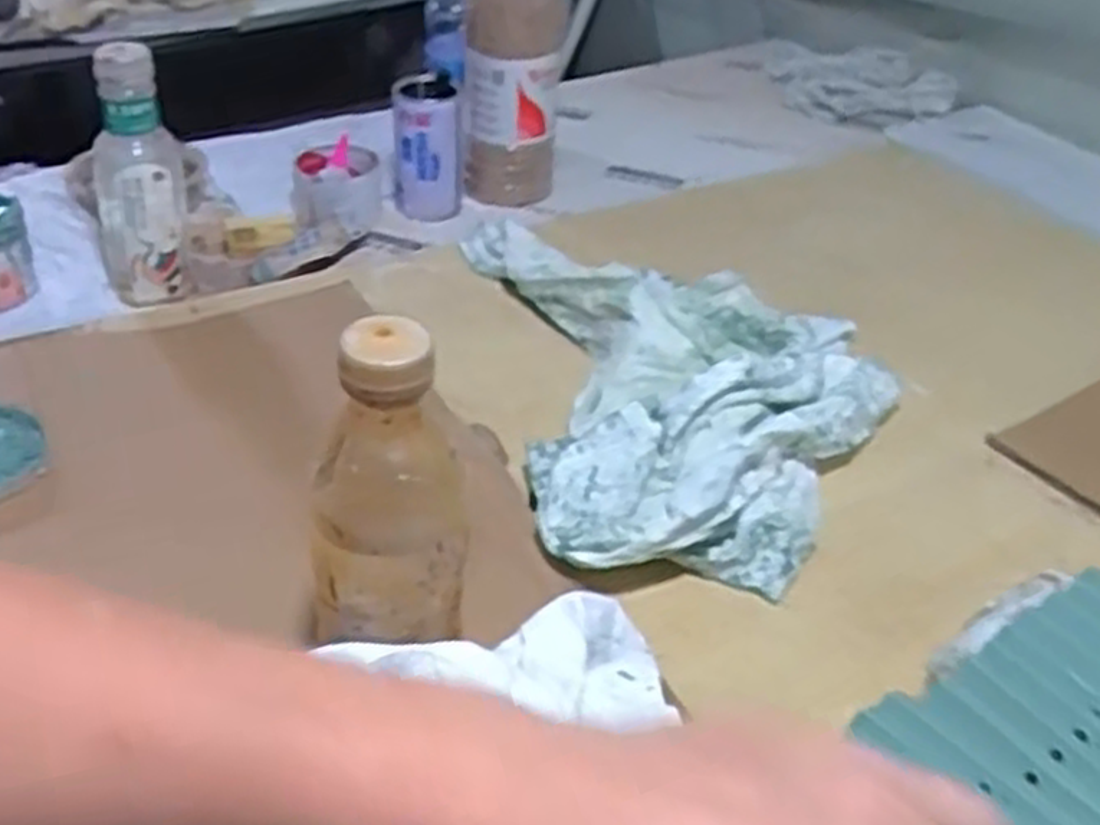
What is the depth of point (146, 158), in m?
0.835
